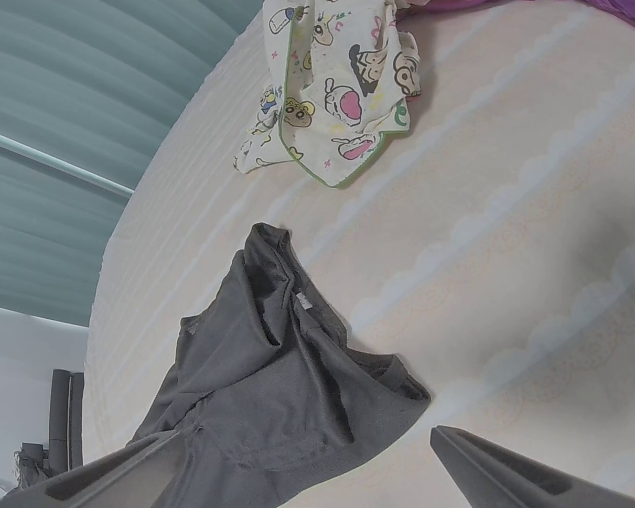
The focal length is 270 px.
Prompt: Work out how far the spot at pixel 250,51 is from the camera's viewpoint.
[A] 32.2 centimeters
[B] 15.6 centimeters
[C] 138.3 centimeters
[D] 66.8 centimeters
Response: D

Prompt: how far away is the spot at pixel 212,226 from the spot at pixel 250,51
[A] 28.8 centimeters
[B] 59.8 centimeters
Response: B

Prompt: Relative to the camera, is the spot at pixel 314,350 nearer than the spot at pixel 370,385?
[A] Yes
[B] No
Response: B

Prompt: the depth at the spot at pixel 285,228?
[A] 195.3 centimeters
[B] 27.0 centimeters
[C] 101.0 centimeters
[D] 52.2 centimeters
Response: B

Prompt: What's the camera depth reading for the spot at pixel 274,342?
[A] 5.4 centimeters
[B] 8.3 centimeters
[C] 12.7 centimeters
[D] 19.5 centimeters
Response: D

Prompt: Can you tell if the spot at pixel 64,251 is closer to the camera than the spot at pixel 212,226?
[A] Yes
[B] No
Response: B

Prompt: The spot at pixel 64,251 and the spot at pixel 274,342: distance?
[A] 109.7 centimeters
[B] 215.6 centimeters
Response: B

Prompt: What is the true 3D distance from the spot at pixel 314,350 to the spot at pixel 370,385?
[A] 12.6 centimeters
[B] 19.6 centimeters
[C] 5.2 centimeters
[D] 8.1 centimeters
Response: C

